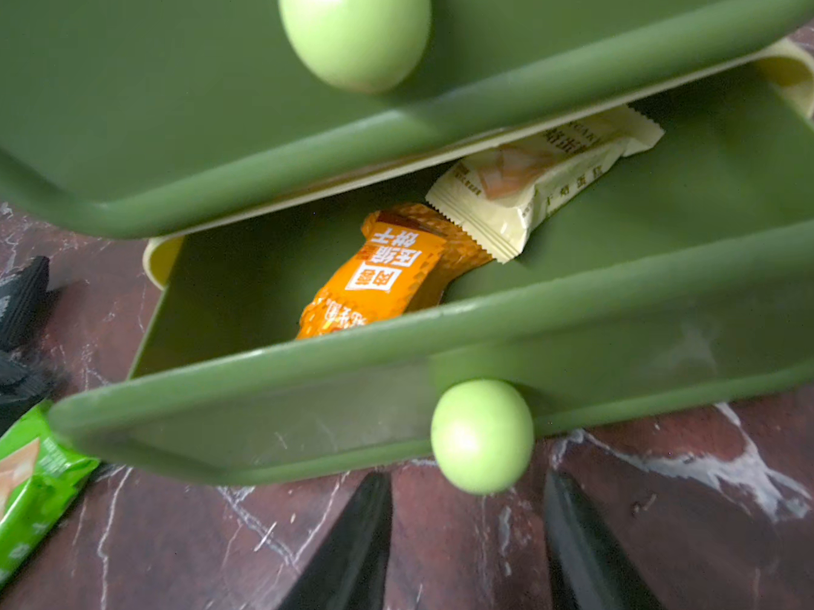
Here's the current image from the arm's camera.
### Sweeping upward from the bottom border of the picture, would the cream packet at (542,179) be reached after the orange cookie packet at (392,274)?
yes

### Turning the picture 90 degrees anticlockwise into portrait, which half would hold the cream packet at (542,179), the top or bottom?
top

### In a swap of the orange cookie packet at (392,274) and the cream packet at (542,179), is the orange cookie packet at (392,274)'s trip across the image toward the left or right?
right

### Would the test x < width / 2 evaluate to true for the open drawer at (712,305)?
no

